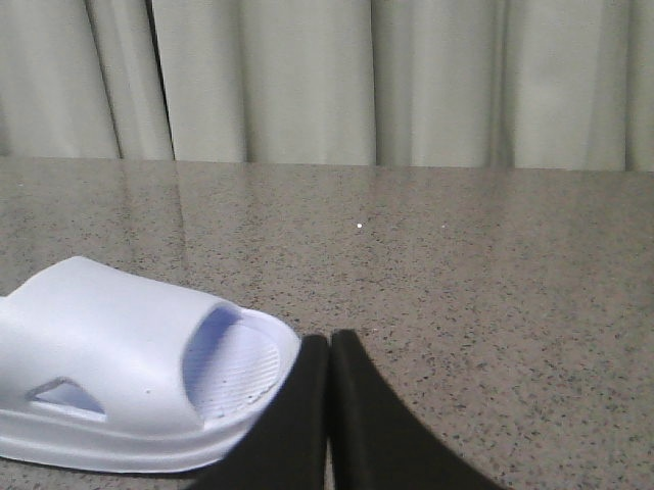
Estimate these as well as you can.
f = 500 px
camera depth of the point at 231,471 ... 2.6 inches
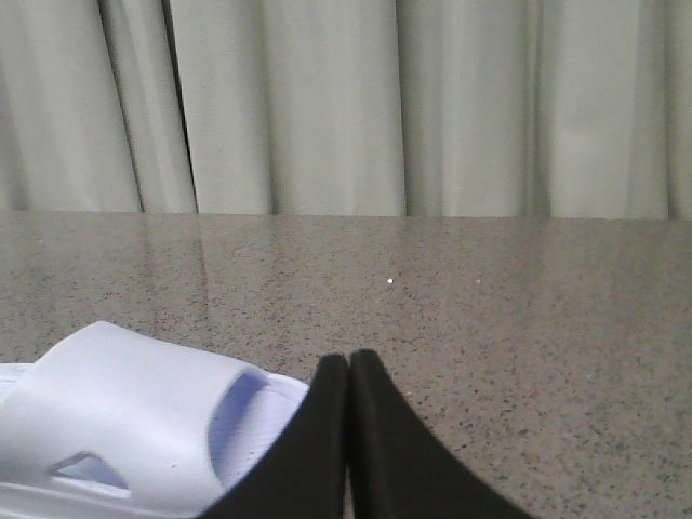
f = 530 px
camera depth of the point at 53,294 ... 17.2 inches
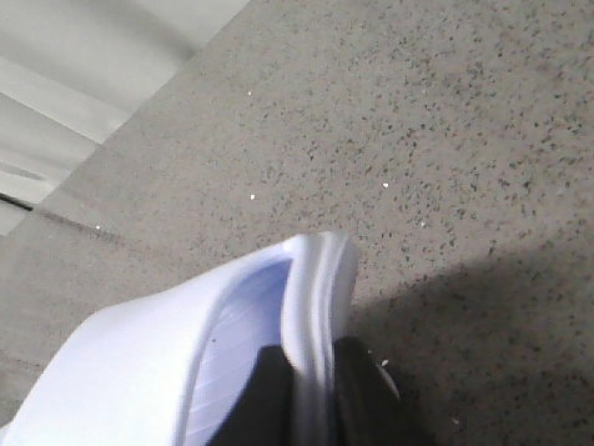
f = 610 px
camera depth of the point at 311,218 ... 13.4 inches
